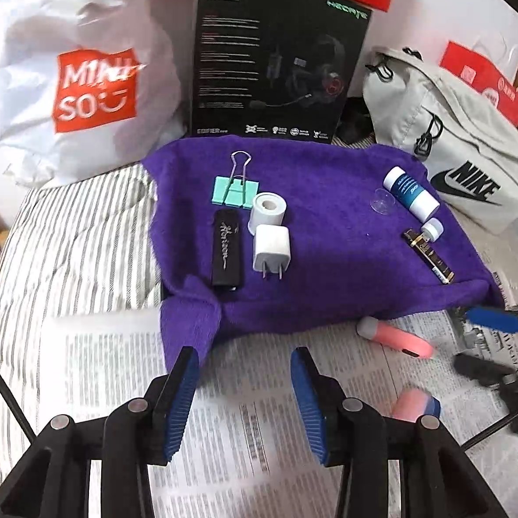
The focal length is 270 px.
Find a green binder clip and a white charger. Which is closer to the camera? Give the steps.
Green binder clip: at (232, 191), depth ≈ 24.7 cm
White charger: at (271, 241), depth ≈ 20.2 cm
Depths: 20.2 < 24.7
Closer to the camera: white charger
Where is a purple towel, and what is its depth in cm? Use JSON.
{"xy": [354, 267], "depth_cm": 23.1}
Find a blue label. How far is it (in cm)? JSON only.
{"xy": [406, 189], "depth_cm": 27.4}
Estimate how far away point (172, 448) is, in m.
0.073
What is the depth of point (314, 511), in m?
0.127
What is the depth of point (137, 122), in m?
0.227
